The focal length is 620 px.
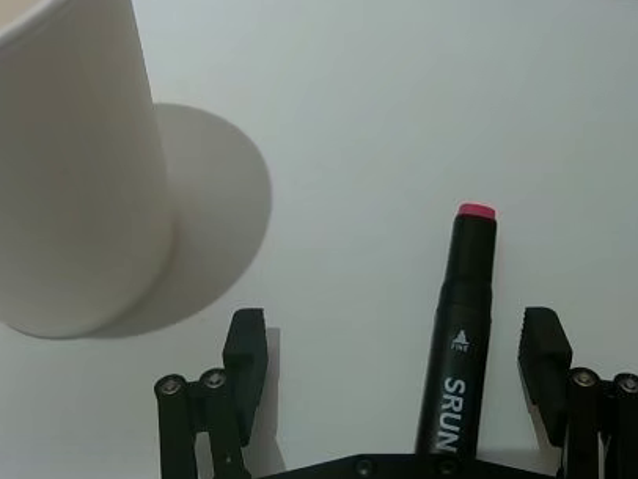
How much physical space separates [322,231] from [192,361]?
59mm

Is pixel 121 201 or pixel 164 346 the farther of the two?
pixel 164 346

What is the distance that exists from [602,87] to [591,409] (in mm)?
151

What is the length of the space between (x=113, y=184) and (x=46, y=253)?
0.022 metres

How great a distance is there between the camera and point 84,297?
0.172 meters

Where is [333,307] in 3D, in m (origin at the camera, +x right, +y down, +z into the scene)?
(0.005, 0.021, 0.194)

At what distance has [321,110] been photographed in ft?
0.776

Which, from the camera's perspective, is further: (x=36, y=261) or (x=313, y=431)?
(x=313, y=431)

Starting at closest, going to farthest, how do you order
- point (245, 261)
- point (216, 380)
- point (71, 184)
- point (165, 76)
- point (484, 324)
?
point (71, 184), point (216, 380), point (484, 324), point (245, 261), point (165, 76)

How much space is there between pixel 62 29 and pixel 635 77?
0.737 feet

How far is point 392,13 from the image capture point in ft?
0.870

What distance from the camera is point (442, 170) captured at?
0.723ft

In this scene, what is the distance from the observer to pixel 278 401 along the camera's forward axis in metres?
0.180

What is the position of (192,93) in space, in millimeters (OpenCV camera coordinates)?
(-50, -58, 243)

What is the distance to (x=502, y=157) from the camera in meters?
0.222

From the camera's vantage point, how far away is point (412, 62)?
249mm

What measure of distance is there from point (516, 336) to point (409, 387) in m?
0.037

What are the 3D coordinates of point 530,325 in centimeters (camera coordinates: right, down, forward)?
(5.8, 2.4, 16.8)

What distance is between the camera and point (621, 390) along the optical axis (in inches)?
5.55

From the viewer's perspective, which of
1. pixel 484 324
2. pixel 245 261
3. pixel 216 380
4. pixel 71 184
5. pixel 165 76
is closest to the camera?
pixel 71 184

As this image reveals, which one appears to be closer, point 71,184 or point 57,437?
point 71,184

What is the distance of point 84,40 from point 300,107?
0.439ft

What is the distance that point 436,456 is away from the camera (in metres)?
0.125
